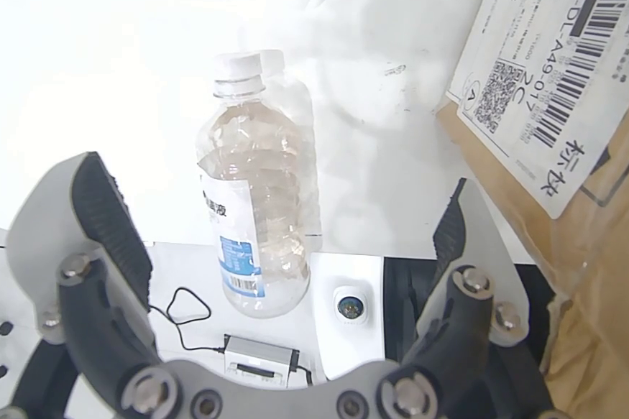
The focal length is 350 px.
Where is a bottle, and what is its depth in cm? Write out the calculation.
Location: (248, 146)
Edges: (242, 53), (260, 317)
Apparent size = sqrt((260 - 242)**2 + (317 - 53)**2) = 265 px
True size ~ 17.6 cm
Depth = focal length * true size / apparent size = 350 * 17.6 / 265 = 23.2 cm
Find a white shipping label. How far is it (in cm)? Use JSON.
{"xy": [228, 202], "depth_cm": 20.8}
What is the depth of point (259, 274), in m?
0.226
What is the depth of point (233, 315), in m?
1.199
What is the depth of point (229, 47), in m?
0.233
